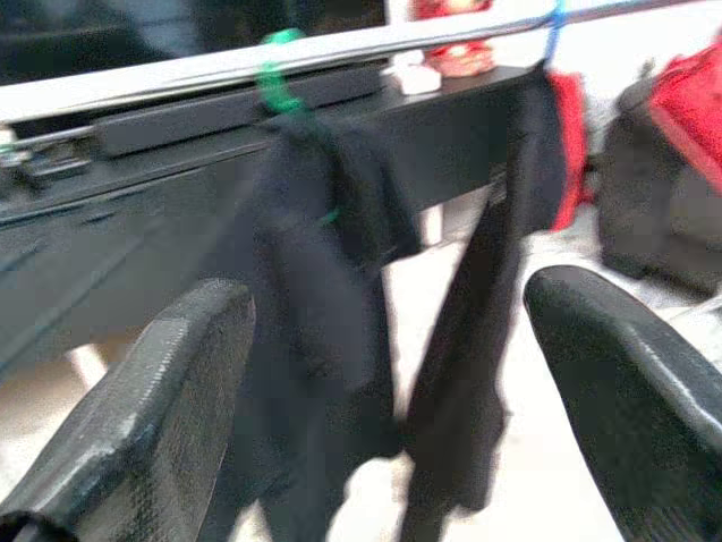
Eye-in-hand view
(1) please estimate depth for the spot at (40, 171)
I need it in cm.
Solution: Approximately 88.7 cm.
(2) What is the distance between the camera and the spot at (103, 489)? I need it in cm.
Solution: Approximately 6.4 cm.
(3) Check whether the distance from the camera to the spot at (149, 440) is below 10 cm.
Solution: Yes.
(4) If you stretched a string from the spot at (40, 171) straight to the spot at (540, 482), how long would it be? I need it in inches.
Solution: Approximately 45.1 in.
